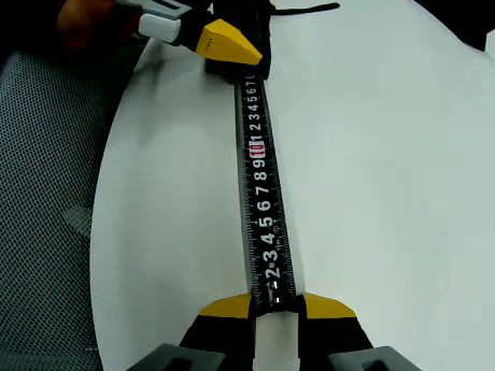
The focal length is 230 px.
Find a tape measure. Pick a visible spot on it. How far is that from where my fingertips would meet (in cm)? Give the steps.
Where the fingertips would meet: pixel (284, 285), depth ≈ 12.5 cm
Tape measure: pixel (265, 228), depth ≈ 12.3 cm
Ahead = object depth − fingertip depth = 12.3 − 12.5 = -0.2 cm
Right of the fingertips ≈ -1.1 cm
Down from the fingertips ≈ -3.6 cm
Straight-line distance = √(ahead² + right² + down²) = √((-0.2)² + (-1.1)² + (-3.6)²) = 3.8 cm
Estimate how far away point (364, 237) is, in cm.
13.8
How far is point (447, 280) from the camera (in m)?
0.12
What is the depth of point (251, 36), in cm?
16.3
